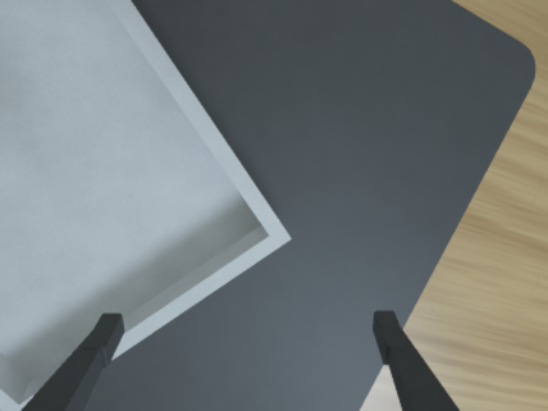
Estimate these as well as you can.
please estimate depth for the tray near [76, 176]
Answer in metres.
~0.194 m.

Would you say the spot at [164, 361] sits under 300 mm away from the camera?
Yes.

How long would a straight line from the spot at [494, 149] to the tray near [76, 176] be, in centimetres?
~20.6 cm.

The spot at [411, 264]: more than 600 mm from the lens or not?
No.

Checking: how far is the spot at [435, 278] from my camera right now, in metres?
~0.251 m.

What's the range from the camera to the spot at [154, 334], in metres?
~0.226 m.

